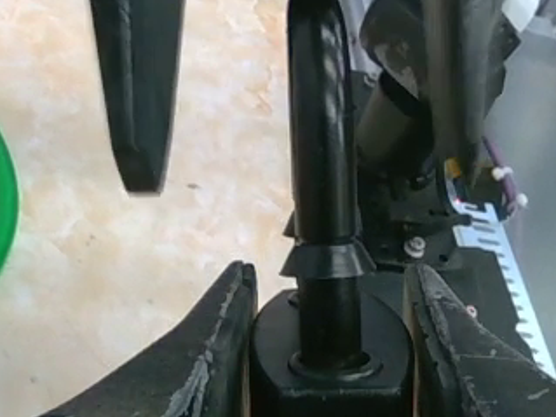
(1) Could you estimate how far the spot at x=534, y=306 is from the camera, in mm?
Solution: 479 mm.
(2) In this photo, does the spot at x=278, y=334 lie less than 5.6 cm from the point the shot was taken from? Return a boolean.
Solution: False
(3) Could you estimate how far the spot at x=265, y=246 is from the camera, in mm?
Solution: 452 mm.
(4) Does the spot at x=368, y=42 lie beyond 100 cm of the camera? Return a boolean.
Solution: False
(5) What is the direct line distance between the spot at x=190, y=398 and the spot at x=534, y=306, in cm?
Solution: 43.4 cm.
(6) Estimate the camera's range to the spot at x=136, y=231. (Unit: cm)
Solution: 43.0 cm.
